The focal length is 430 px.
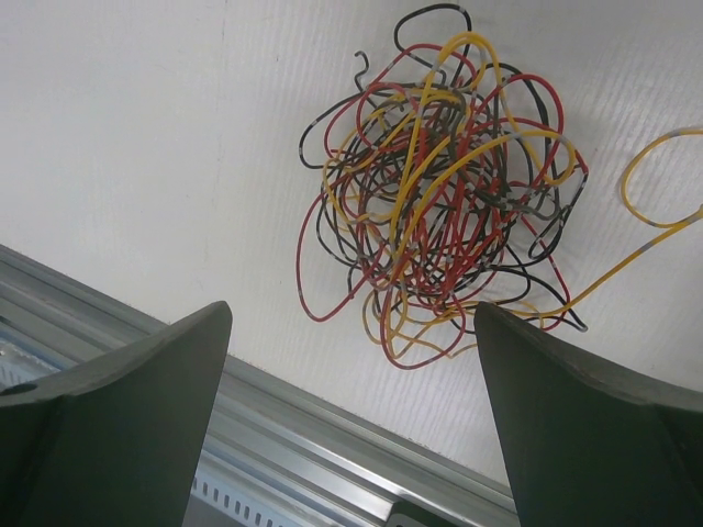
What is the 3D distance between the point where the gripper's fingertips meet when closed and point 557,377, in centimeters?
7.5

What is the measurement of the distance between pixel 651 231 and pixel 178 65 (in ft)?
0.819

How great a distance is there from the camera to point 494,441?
24.6 cm

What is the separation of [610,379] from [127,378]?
9.5cm

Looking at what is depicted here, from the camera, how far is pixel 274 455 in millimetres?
320

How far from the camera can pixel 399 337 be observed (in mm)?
245

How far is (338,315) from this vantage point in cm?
25.4

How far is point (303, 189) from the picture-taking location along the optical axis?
0.766ft

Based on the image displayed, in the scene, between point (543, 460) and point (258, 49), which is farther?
point (258, 49)

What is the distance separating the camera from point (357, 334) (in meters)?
0.255

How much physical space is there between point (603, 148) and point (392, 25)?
10.5cm

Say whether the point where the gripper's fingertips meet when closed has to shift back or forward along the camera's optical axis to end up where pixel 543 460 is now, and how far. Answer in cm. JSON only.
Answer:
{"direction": "back", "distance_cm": 5.3}

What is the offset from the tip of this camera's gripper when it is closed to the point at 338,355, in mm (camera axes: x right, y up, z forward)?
(-7, -35, 115)

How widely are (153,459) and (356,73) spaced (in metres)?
0.179

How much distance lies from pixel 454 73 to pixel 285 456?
0.276m

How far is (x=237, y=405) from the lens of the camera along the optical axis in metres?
0.317

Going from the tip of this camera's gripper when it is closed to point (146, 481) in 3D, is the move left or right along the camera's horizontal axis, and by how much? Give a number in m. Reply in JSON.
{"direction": "left", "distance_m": 0.044}

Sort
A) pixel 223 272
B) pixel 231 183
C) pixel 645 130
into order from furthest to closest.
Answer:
pixel 223 272, pixel 231 183, pixel 645 130

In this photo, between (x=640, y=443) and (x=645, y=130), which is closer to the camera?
(x=640, y=443)

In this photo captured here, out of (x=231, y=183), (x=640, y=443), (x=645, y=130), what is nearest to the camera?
(x=640, y=443)

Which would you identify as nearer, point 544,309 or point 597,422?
point 597,422

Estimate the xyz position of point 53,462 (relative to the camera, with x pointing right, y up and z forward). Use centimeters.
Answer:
(-4.5, -2.9, 6.4)

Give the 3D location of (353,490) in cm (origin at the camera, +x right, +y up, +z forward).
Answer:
(0.0, -15.7, 30.2)

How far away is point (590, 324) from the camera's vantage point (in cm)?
20.4

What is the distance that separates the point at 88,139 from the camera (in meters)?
0.278

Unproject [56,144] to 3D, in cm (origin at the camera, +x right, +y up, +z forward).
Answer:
(-20.2, 8.5, 28.9)

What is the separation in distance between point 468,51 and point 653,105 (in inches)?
2.96
